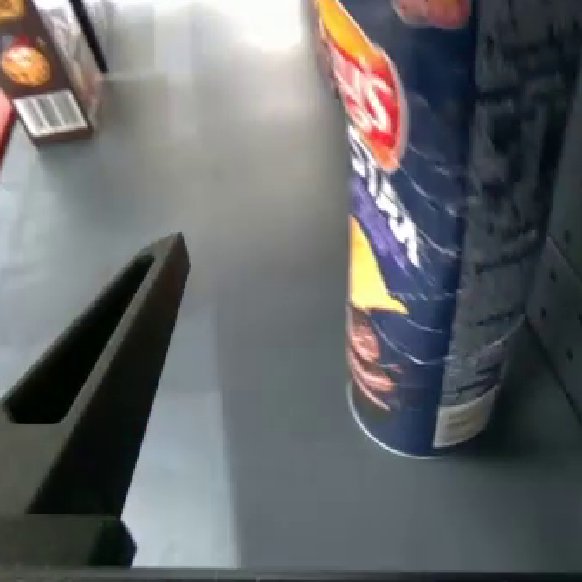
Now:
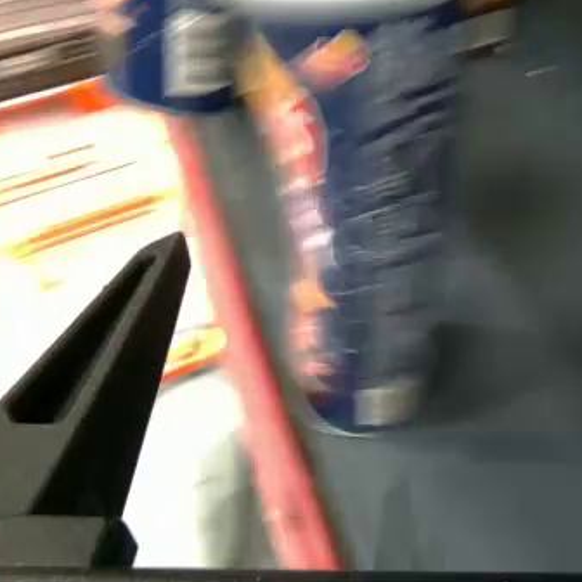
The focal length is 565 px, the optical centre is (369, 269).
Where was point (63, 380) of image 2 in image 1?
on the gripper
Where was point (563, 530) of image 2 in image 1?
out of view
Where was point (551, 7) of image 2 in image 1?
hidden
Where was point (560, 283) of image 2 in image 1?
[306, 435]
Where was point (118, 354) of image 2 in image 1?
on the gripper
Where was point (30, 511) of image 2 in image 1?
on the gripper
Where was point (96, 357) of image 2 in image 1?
on the gripper
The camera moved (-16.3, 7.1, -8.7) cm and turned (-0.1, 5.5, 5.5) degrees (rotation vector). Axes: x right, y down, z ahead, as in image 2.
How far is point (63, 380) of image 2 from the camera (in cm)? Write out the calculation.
In image 1: it moves with the camera, so can't triangulate
Depth ≈ 8.5 cm
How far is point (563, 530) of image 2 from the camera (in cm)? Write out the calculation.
In image 1: out of view, so can't triangulate
Depth ≈ 25.2 cm
